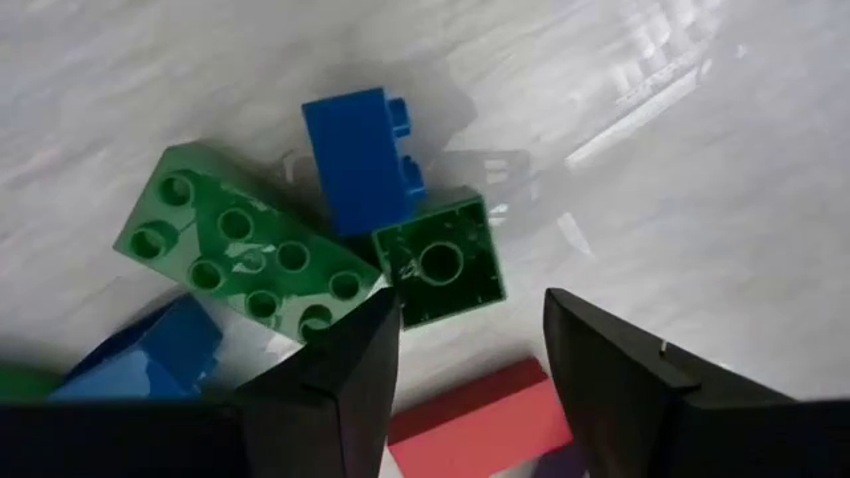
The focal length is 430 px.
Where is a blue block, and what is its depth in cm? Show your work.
Location: (373, 186)
Endpoints: (350, 95), (383, 226)
Span in pixels = sqrt((383 - 350)^2 + (226 - 95)^2) = 135 px
Physical span ≈ 3.3 cm
Depth = focal length * physical span / span in pixels = 430 * 3.3 / 135 = 10.5 cm
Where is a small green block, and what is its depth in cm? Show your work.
Location: (434, 250)
Endpoints: (384, 270), (490, 237)
Span in pixels = sqrt((490 - 384)^2 + (270 - 237)^2) = 111 px
Physical span ≈ 3.1 cm
Depth = focal length * physical span / span in pixels = 430 * 3.1 / 111 = 12.0 cm
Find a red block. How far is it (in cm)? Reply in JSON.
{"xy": [492, 424], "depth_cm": 14.9}
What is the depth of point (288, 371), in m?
0.065
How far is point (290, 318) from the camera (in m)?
0.120
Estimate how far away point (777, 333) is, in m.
0.172
